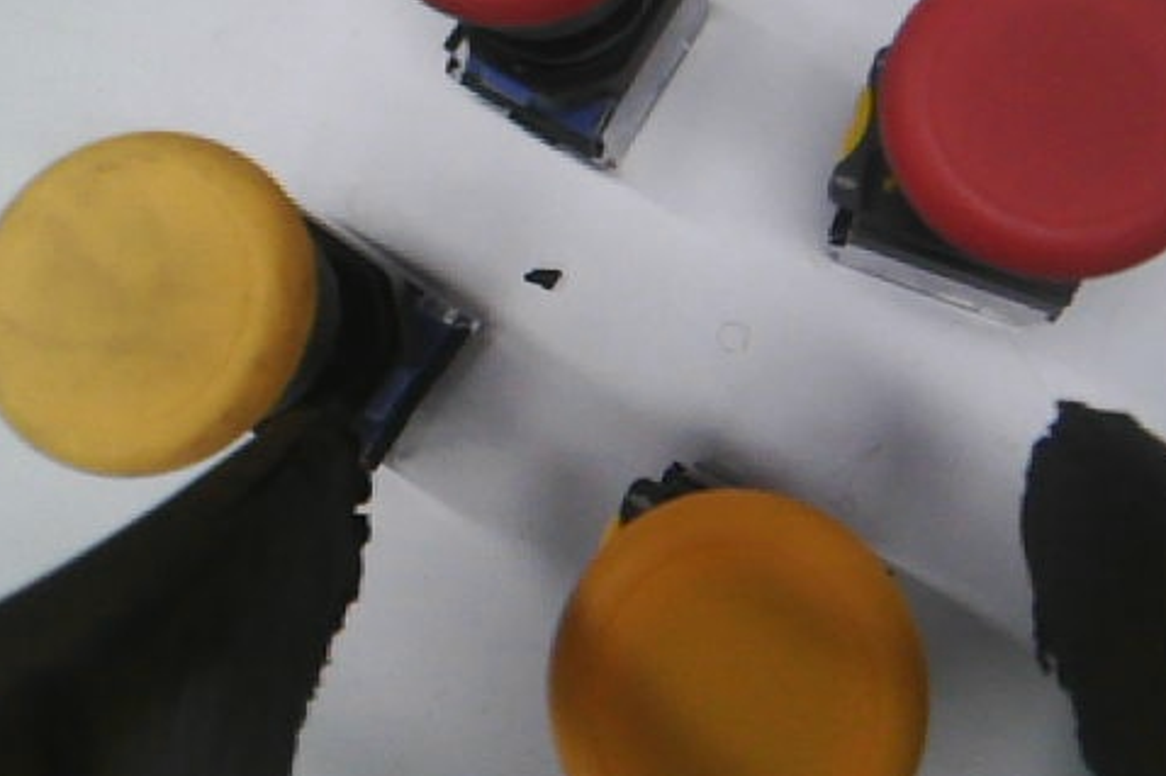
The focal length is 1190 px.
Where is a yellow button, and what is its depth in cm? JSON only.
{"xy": [147, 278], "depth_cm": 13.0}
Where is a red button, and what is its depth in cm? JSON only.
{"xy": [1055, 86], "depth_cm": 13.0}
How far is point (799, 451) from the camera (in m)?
0.197
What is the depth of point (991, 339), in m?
0.199
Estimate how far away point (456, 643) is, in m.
0.193
